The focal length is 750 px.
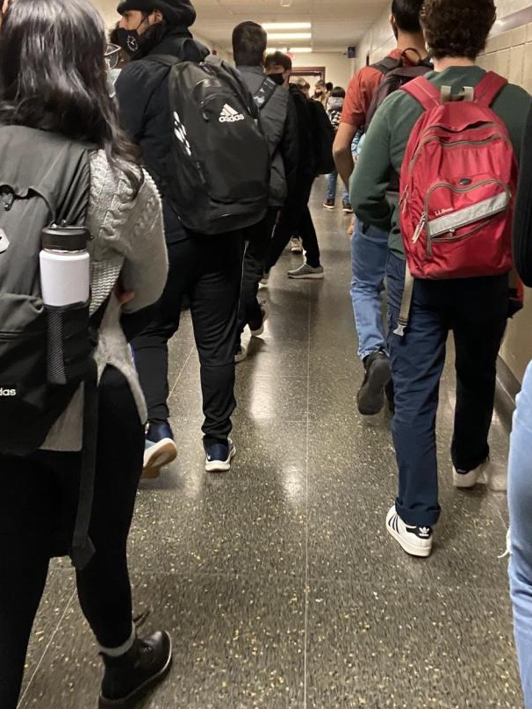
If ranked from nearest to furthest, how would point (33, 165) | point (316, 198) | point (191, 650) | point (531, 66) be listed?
point (33, 165)
point (191, 650)
point (531, 66)
point (316, 198)

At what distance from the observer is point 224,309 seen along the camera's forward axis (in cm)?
267

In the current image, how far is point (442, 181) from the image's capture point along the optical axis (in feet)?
6.48

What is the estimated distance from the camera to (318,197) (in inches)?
426

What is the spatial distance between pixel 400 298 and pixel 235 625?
108 centimetres

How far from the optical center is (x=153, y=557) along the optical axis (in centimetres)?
229

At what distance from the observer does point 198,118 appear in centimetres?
233

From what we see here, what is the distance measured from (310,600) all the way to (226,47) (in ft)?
60.4

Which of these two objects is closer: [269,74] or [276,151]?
[276,151]

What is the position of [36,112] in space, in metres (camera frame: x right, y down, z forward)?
(-0.37, -0.39, 1.20)

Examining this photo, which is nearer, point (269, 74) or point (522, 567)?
point (522, 567)

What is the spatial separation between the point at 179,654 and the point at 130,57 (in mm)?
1887

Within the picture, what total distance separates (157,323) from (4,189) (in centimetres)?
152

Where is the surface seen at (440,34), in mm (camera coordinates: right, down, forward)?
(481, -884, 2089)

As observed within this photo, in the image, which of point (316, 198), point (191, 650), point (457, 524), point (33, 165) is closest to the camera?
point (33, 165)

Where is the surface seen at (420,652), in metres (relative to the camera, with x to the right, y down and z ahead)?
(0.39, 0.74, 1.90)

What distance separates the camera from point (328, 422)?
10.8ft

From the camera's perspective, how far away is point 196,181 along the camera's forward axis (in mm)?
2368

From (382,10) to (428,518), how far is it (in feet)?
35.9

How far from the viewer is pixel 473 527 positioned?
2474 millimetres

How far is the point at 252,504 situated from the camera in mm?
2615

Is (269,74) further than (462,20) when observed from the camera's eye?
Yes

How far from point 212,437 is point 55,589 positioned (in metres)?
0.89
